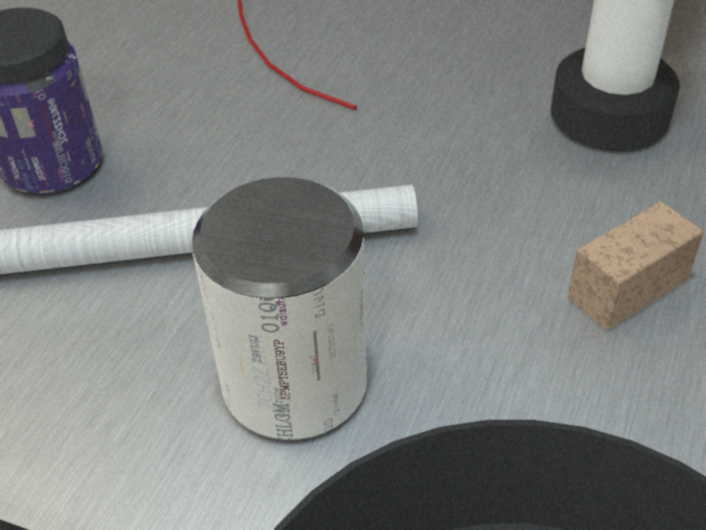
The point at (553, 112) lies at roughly 62 cm from the camera.
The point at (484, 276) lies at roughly 53 cm from the camera.
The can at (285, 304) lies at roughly 38 cm from the camera.
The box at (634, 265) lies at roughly 48 cm from the camera.
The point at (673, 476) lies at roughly 39 cm from the camera.
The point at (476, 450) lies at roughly 41 cm from the camera.
